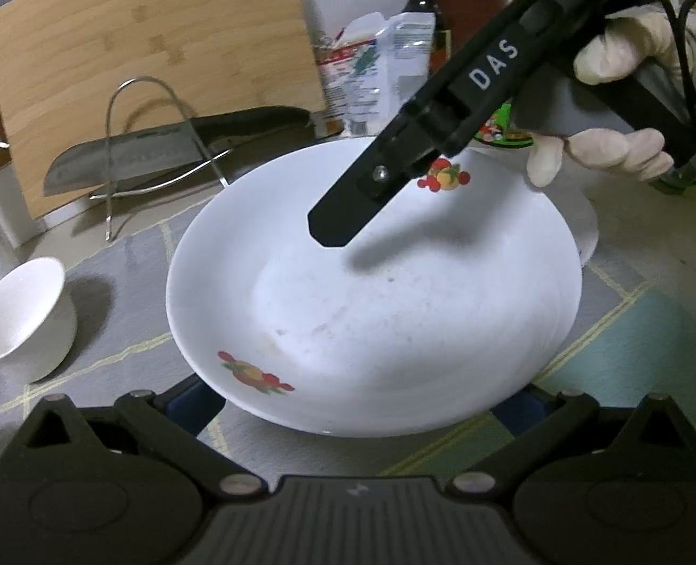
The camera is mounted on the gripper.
The additional distance from the camera to the dark bottle near (421, 5), beyond the spot at pixel (239, 222), is 19.0 centimeters.
The Euclidean distance from the dark bottle near (421, 5) to the white deep plate near (378, 288) measures 39.7 centimeters.
The camera is separated from the white deep plate near (378, 288) by 18.5 centimeters.
The vector from the spot at pixel (598, 337) to the spot at pixel (175, 398) has a length of 24.2 centimeters.
From the viewpoint of this photo, the spot at pixel (598, 337) is 22.1 centimeters away.
From the spot at pixel (239, 222) to the spot at pixel (350, 468) it is 13.8 centimeters.
